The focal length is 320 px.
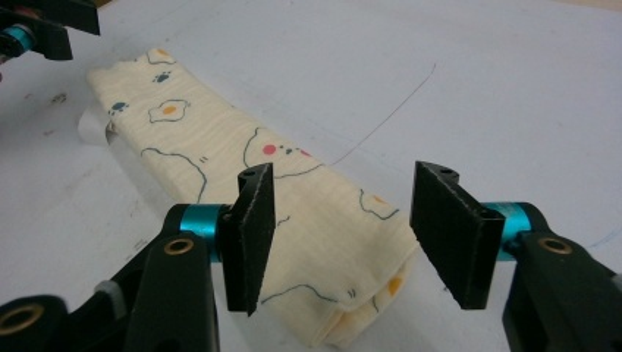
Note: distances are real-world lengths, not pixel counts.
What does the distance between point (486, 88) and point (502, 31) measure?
0.067 m

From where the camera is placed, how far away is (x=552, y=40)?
222 millimetres

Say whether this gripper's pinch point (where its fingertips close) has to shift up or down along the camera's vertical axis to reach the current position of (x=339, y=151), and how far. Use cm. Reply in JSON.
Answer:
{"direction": "up", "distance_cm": 2.2}

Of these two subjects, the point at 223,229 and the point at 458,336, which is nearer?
the point at 223,229

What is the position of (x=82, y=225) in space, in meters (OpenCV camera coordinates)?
(-0.154, 0.034, 0.214)

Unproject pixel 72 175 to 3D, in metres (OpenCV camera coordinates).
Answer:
(-0.187, 0.000, 0.248)

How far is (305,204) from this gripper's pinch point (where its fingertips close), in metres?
0.050

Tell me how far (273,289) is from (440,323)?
0.239 ft

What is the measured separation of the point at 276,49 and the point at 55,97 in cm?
24.1

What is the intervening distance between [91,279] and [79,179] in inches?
3.71

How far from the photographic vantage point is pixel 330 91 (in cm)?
24.0

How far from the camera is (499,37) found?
235mm

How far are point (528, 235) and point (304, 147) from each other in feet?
0.508

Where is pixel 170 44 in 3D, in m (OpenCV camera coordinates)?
(-0.151, -0.141, 0.342)

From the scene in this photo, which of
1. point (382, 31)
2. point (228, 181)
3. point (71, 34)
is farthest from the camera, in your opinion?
point (71, 34)

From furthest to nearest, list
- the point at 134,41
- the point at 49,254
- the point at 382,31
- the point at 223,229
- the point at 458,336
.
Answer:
the point at 134,41, the point at 382,31, the point at 49,254, the point at 458,336, the point at 223,229

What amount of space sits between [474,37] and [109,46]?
39.0 centimetres

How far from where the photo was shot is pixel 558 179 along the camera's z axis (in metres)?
0.161

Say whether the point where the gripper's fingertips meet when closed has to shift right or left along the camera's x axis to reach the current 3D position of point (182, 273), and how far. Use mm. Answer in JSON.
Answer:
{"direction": "left", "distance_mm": 32}

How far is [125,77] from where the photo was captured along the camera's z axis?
0.860 feet

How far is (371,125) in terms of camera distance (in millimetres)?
210

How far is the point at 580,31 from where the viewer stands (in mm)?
220

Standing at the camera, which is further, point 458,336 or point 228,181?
point 228,181

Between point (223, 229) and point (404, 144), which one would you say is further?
point (404, 144)

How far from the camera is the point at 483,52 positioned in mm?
230

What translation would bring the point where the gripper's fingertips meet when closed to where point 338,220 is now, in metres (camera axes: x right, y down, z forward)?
(0.004, 0.015, 0.040)

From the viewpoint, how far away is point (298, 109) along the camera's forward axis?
9.28 inches
